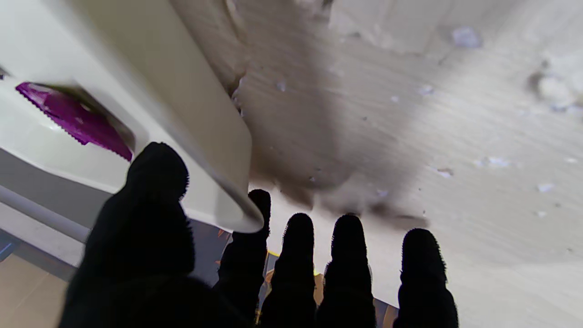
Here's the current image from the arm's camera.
1. Ranking the spot at (564, 105) and the spot at (31, 63) by distance from the camera, which comes out farther?
A: the spot at (31, 63)
B: the spot at (564, 105)
A
2. Tell me the distance between the spot at (307, 26) and the spot at (520, 115).
A: 10.3 cm
B: 6.4 cm
B
3. What's the range from the camera to the spot at (307, 26)?
A: 11.1 cm
B: 6.9 cm
C: 4.3 cm
B
4. Estimate the distance from the camera to the spot at (284, 28).
A: 7.1 cm
B: 4.0 cm
A
5. depth of the spot at (520, 115)
A: 6.8 cm
B: 10.3 cm
A
6. Is the spot at (419, 140) out past 4 cm from the camera?
A: No
B: Yes
B
7. Depth reading at the spot at (243, 50)?
A: 11.8 cm
B: 8.3 cm
B
